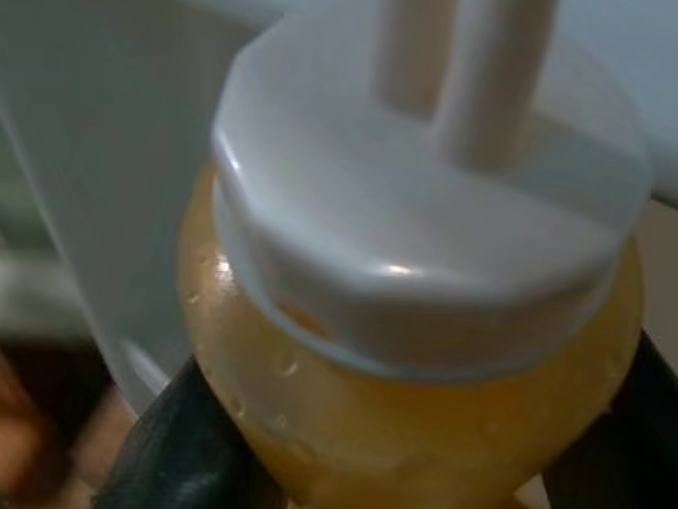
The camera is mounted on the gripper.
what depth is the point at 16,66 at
Around 20.8 centimetres
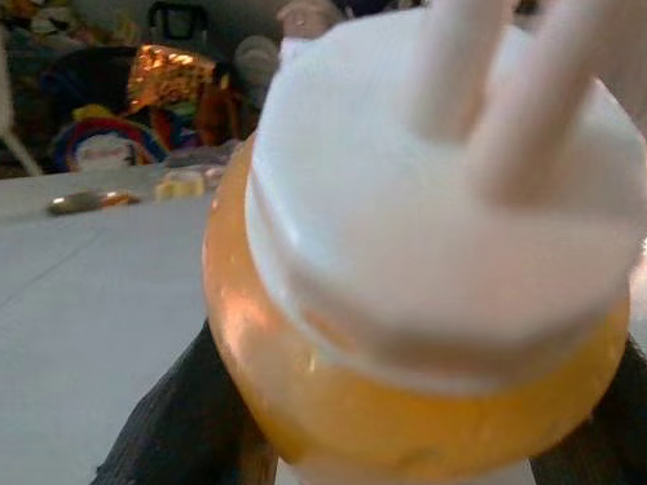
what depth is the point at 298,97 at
Around 6.2 centimetres
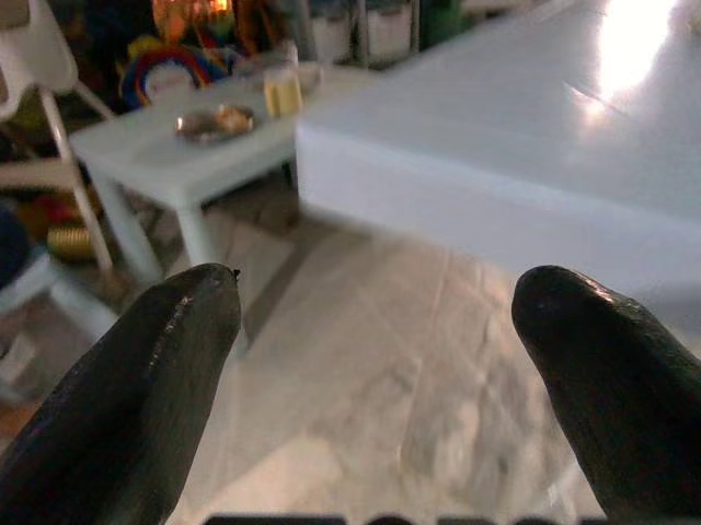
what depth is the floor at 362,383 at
Around 98.6 centimetres
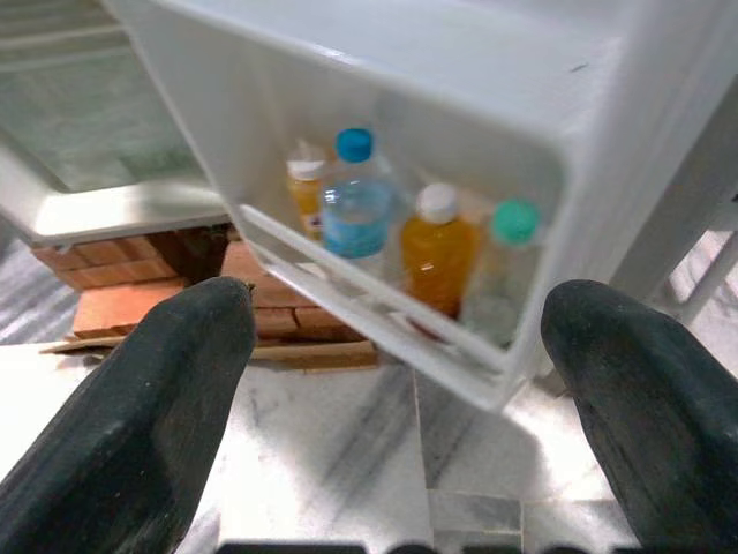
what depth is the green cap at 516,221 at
Around 32.4 centimetres
